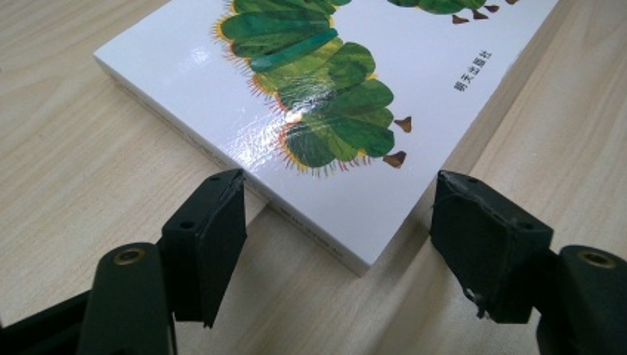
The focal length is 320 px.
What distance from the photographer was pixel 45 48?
0.147 m

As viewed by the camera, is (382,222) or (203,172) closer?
(382,222)

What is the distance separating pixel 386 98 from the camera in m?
0.102

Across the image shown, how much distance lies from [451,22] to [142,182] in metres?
0.131

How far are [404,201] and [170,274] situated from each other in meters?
0.059

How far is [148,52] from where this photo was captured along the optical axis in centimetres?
11.1

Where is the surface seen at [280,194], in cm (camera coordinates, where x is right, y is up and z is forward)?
(-0.9, -0.5, 8.7)

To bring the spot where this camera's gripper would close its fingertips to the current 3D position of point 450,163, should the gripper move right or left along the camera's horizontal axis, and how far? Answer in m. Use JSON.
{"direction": "right", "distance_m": 0.042}

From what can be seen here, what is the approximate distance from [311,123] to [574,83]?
124 millimetres

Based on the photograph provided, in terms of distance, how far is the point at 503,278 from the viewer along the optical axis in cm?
6.6

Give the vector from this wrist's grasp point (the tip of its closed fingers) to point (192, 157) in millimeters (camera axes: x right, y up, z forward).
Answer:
(-55, 15, 8)

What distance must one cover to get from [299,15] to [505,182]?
4.10 inches

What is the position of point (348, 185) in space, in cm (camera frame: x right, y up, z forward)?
(0.9, -0.2, 8.8)

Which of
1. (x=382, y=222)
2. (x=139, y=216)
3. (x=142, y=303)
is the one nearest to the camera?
(x=142, y=303)

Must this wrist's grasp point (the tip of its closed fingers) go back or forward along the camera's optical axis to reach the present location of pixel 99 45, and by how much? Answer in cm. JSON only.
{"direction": "forward", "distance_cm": 3.5}

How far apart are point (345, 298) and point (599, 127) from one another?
0.405 feet

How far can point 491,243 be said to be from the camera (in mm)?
69

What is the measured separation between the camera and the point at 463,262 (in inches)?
3.13

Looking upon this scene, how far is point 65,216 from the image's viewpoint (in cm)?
11.0

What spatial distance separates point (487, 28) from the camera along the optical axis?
0.397ft

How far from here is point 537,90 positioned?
0.137 m

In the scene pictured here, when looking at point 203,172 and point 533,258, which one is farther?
point 203,172

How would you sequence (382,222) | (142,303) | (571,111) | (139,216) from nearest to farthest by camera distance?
(142,303)
(382,222)
(139,216)
(571,111)

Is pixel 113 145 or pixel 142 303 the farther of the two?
pixel 113 145

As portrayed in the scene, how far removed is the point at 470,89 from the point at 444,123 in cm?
1.7

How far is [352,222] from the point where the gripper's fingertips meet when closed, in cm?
3.0

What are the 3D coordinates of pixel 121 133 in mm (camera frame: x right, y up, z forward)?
(-76, 17, 126)
